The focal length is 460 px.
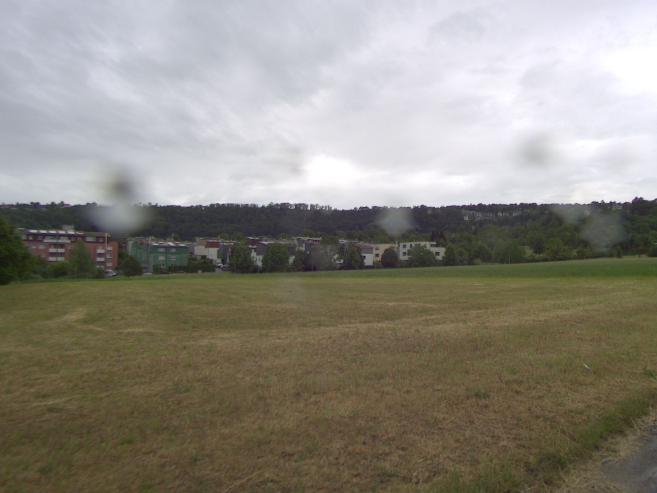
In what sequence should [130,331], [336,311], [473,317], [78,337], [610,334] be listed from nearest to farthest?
[610,334] < [78,337] < [130,331] < [473,317] < [336,311]

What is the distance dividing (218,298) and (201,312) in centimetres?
517

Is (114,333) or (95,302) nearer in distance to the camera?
(114,333)

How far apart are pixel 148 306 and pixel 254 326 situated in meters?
6.25

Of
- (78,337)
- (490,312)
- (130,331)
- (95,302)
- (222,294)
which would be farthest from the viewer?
(222,294)

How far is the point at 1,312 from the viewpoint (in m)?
14.2

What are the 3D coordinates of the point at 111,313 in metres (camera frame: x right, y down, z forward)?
(-6.03, 1.80, 13.03)

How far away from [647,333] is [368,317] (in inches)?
223

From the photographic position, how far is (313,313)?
40.0 ft

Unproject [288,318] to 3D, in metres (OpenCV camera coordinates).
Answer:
(-0.98, 1.72, 11.39)

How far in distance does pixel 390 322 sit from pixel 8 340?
757 centimetres

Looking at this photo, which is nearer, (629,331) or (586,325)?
(629,331)

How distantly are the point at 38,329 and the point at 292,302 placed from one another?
728 cm

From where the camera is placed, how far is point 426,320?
1005 cm

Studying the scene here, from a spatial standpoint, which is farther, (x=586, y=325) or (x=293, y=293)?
(x=293, y=293)

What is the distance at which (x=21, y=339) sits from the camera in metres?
9.24

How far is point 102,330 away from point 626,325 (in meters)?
11.1

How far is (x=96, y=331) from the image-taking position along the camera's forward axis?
9781 mm

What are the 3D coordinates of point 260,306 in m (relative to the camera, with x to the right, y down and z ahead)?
(-2.11, 1.81, 14.44)

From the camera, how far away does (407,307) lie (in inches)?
521

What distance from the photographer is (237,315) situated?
12.2 meters

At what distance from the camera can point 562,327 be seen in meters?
9.04

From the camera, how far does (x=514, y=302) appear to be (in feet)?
46.0
